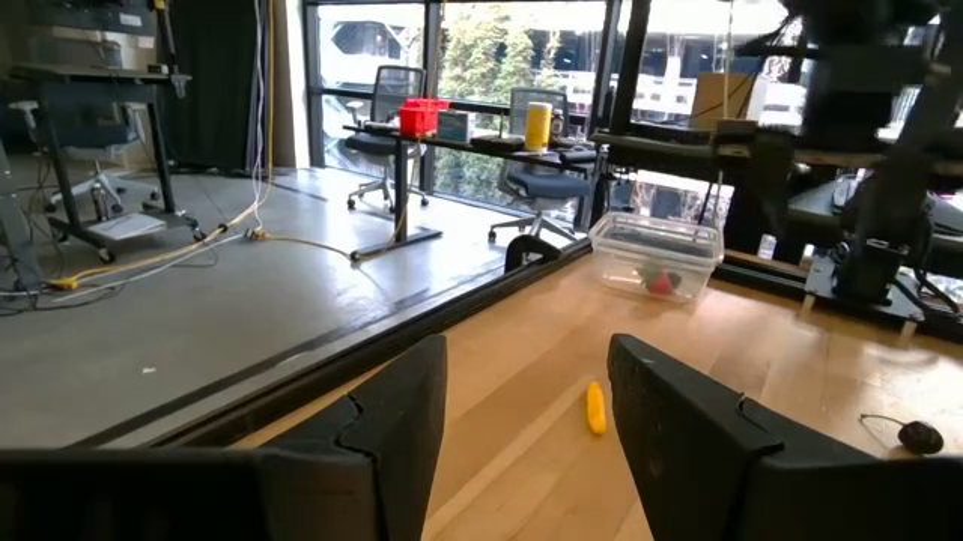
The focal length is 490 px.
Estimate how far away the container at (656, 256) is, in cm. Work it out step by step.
Real span ≈ 14.5 cm
Opposite edges: (594, 247), (714, 267)
Span in pixels = √((714 − 594)² + (267 − 247)²) = 122 px
Distance from the camera = focal length × real span / span in pixels = 490 × 14.5 / 122 = 58.2 cm
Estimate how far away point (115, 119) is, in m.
3.214
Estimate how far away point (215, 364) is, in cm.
184.7
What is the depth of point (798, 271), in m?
0.736
